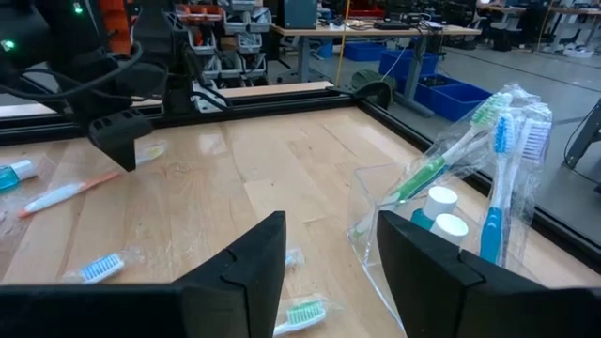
<question>Would the gripper have to move left or right to meet the white cap @ x=449, y=226?</question>
<answer>Right.</answer>
<question>need the TCP aimed at the white cap @ x=449, y=226, camera frame up or down?</question>
<answer>Down.</answer>
<question>Along the direction of approach, how far does the handle @ x=435, y=168 lie ahead of the tips?</question>
<answer>147 mm.</answer>
<question>What is the two-direction offset between the gripper axis and the blue-bristled toothbrush @ x=503, y=140?</question>
<answer>Right 131 mm and up 1 mm.</answer>
<question>Where does the handle @ x=435, y=168 sit, left or right, with respect to the gripper?</question>
<answer>Right.</answer>
